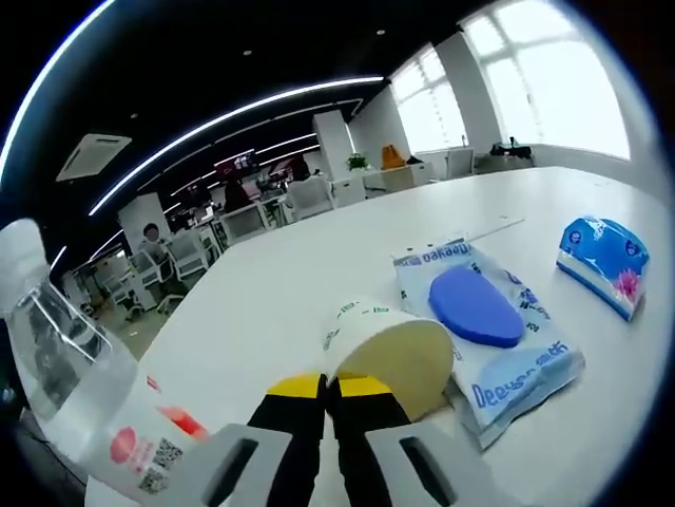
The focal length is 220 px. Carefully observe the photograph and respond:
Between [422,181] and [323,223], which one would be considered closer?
[323,223]

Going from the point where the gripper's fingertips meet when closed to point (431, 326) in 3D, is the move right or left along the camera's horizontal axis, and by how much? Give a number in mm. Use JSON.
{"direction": "right", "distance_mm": 51}

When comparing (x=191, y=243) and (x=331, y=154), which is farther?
(x=331, y=154)

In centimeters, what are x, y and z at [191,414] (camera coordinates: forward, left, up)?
(15.2, 14.1, -14.5)

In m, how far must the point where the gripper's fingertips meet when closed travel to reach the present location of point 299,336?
0.117

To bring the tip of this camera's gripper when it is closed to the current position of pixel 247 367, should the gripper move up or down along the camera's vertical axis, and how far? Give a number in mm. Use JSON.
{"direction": "down", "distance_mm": 53}

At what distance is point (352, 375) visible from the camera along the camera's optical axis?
93 millimetres

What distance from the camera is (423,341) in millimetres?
98

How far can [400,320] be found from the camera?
0.318 feet

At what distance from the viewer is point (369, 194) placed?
9.718 ft

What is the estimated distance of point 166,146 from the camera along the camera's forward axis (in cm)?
265.0

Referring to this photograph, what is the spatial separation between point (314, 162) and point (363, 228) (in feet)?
16.834

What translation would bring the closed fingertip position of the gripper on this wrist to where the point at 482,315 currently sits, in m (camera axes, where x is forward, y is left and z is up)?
(0.025, -0.124, 0.012)

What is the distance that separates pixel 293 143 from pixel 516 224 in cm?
562.2

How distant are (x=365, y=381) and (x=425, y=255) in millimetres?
211

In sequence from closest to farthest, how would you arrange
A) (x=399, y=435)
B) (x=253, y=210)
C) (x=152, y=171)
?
1. (x=399, y=435)
2. (x=253, y=210)
3. (x=152, y=171)

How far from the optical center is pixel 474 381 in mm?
102

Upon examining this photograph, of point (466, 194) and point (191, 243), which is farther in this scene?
point (191, 243)

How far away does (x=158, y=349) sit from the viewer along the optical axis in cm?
27.7

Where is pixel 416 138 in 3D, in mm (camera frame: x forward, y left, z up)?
(3392, -1520, 2371)

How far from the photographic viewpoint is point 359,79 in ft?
9.913

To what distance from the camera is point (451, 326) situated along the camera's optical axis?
0.152 metres

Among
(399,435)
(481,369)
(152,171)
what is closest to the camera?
(399,435)

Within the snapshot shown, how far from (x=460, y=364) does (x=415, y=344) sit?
55 millimetres

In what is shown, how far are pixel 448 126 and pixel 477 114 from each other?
65.2 cm

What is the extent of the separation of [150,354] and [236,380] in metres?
0.236

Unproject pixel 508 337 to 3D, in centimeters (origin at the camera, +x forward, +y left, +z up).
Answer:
(12.1, -12.9, -5.1)
